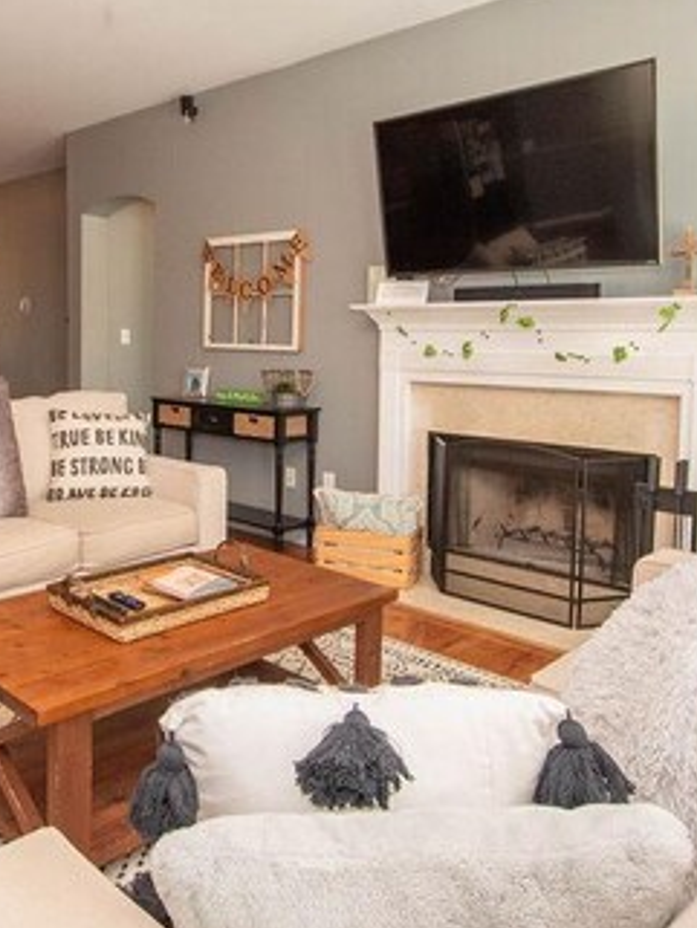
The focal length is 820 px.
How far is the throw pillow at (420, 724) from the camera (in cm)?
81.1
